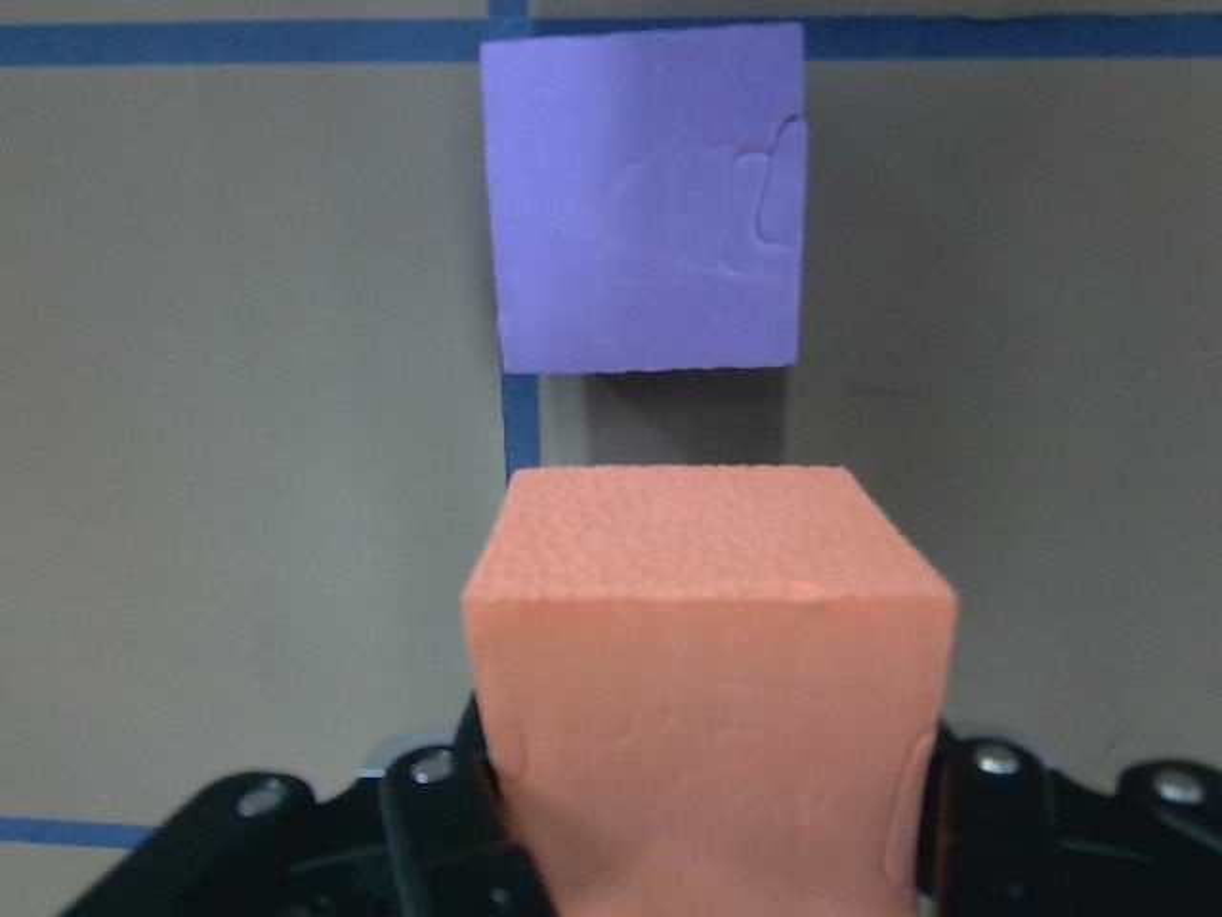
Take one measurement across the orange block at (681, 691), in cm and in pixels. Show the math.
Physical size ≈ 5.7 cm
Endpoints: (478, 691), (944, 691)
Size in the image = 944 − 478 = 466 px
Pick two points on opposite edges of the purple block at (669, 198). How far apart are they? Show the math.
Physical size ≈ 5.8 cm
Endpoints: (491, 206), (804, 193)
Size in the image = √((804 − 491)² + (206 − 193)²) = 313 px
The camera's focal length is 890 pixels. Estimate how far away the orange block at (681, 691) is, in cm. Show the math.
Depth = focal length × physical size ÷ size in the image = 890 × 5.7 ÷ 466 = 10.9 cm
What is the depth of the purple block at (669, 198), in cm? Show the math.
Depth = focal length × physical size ÷ size in the image = 890 × 5.8 ÷ 313 = 16.5 cm
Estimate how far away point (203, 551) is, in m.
0.262
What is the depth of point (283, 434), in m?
0.250
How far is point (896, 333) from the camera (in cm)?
23.2
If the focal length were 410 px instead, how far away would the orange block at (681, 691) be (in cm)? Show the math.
Depth = focal length × physical size ÷ size in the image = 410 × 5.7 ÷ 466 = 5.0 cm
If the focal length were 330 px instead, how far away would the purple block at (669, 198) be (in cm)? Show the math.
Depth = focal length × physical size ÷ size in the image = 330 × 5.8 ÷ 313 = 6.1 cm
